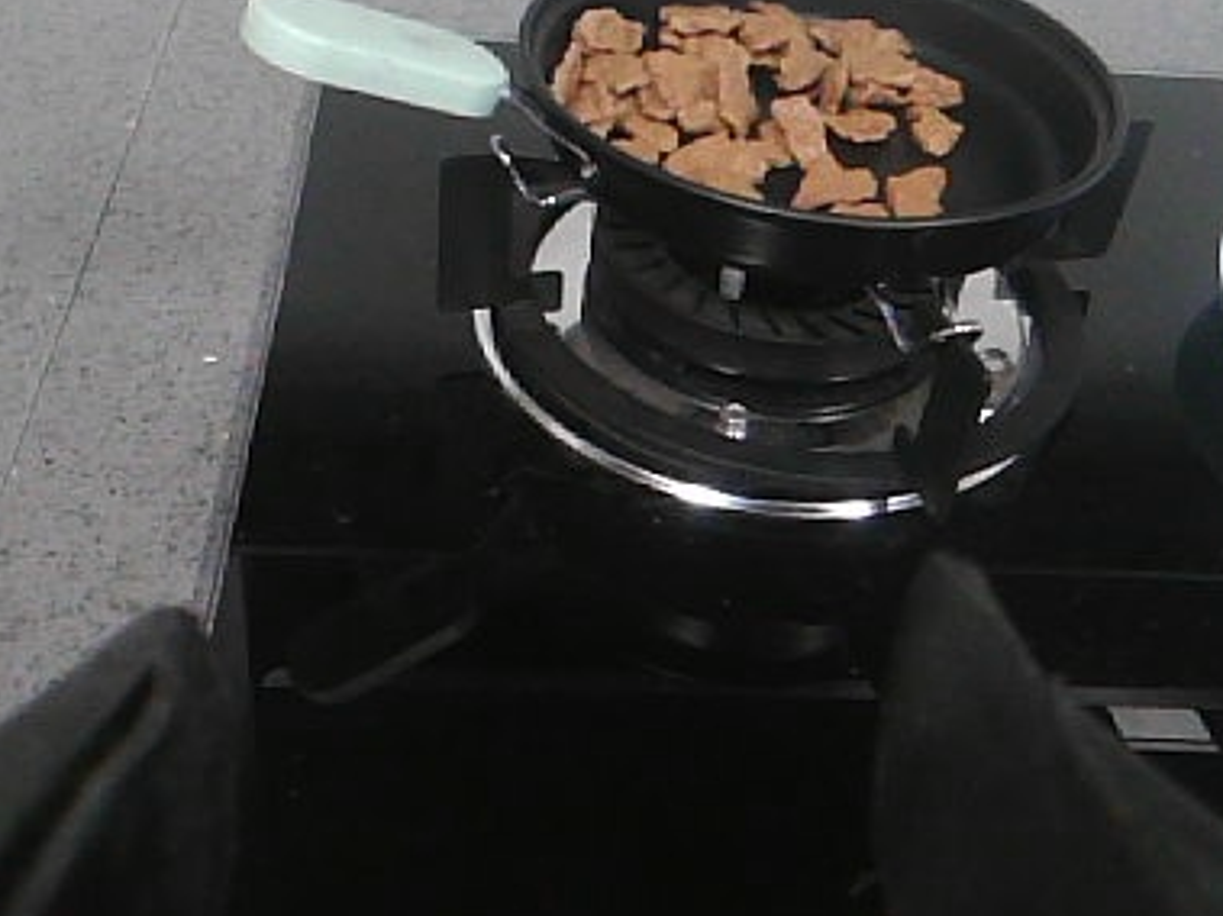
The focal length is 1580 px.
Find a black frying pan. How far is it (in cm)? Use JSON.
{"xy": [1047, 124], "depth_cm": 45.1}
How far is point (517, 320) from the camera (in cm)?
45.0
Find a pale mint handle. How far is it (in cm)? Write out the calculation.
Pixel: (343, 43)
Opposite edges: (243, 19), (505, 87)
Apparent span = sqrt((505 - 243)**2 + (87 - 19)**2) = 271 px
True span ~ 6.3 cm
Distance = focal length * true span / apparent span = 1580 * 6.3 / 271 = 36.7 cm
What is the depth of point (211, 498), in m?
0.41
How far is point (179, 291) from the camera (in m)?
0.48
